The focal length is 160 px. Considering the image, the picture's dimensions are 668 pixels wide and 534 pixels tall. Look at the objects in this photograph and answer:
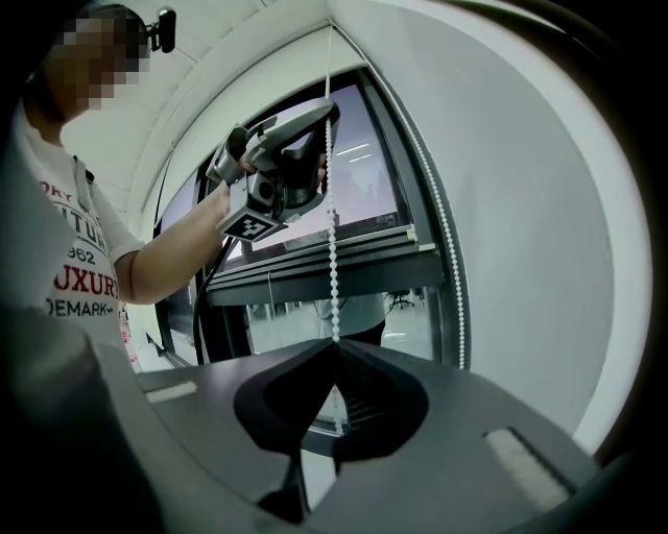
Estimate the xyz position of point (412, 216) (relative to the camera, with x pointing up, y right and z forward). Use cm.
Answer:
(9.7, 15.3, 30.0)

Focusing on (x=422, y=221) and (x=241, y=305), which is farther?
(x=241, y=305)

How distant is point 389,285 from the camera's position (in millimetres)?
328

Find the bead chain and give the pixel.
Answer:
[332, 219]

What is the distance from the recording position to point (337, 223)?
393 millimetres

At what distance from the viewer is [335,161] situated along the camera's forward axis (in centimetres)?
40.8

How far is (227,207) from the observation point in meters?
0.164

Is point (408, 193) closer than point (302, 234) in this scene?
Yes

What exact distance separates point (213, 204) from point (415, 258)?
363 mm

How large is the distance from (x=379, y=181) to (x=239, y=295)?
553 millimetres

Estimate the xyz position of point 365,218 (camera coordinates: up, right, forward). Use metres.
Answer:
(0.108, 0.066, 0.368)

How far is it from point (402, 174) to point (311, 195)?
0.246m

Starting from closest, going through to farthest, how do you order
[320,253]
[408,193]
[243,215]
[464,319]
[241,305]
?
[243,215] → [464,319] → [408,193] → [320,253] → [241,305]

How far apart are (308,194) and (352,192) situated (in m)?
0.243

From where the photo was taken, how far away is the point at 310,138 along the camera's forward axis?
0.154 metres

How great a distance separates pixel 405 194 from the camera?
31.4 centimetres

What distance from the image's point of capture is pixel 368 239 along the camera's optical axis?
0.342 metres

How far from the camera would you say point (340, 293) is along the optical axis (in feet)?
1.196
